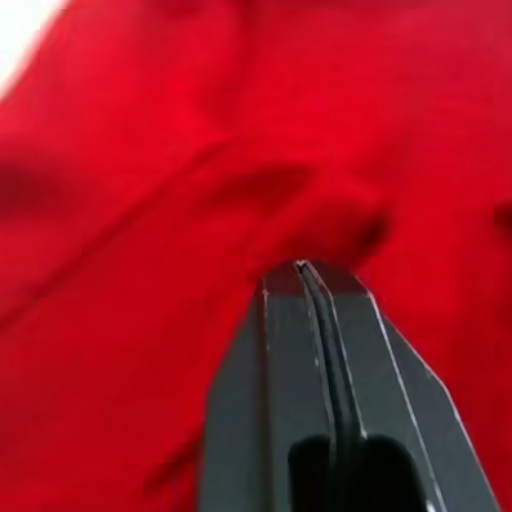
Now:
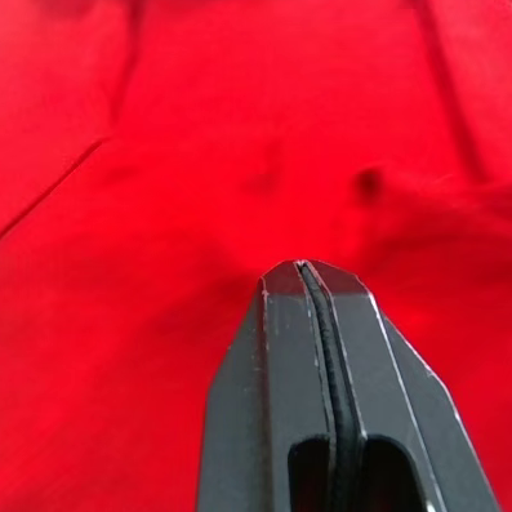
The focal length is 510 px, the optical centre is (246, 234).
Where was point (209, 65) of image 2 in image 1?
[327, 69]
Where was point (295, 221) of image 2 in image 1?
[434, 240]
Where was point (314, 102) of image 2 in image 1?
[443, 116]
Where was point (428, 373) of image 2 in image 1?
on the gripper
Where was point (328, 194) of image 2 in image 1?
[467, 214]
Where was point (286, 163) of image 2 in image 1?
[419, 177]
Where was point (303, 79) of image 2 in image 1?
[430, 91]
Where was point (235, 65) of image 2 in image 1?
[354, 71]
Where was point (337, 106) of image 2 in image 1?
[469, 122]
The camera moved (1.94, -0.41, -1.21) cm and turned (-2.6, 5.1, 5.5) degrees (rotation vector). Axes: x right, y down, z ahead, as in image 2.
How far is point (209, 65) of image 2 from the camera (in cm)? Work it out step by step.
In image 1: (327, 69)
Lens distortion: small
With the camera's turn undone = (327, 69) rotated by (2.6, -5.1, -5.5) degrees = (265, 40)
Shift in x = 265 - 209 = 56 px
Pixels from centre = 265 - 246 = 19 px
Depth = (focal length · move right - pixels from centre · move ahead) / shift = (510 · 1.94 - 19 · (-1.21)) / 56 = (989.4 - (-22.99)) / 56 = 1012.39 / 56 = 18.1 cm
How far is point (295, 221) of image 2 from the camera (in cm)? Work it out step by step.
In image 1: (434, 240)
Lens distortion: small
With the camera's turn undone = (434, 240) rotated by (2.6, -5.1, -5.5) degrees = (383, 202)
Shift in x = 383 - 295 = 88 px
Pixels from centre = 383 - 246 = 137 px
Depth = (focal length · move right - pixels from centre · move ahead) / shift = (510 · 1.94 - 137 · (-1.21)) / 88 = (989.4 - (-165.77)) / 88 = 1155.17 / 88 = 13.1 cm
